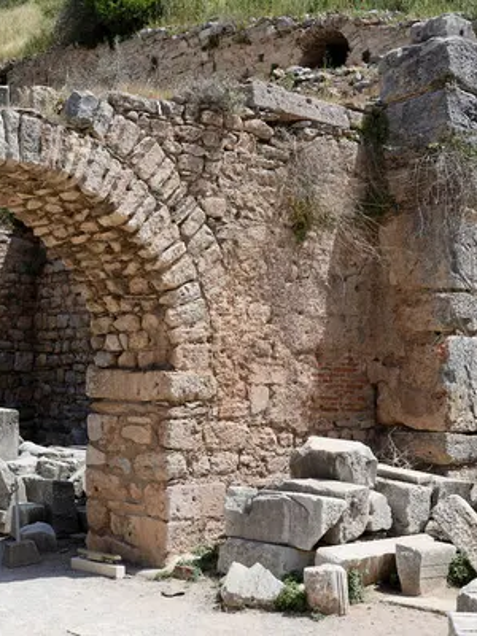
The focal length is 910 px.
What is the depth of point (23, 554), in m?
8.367
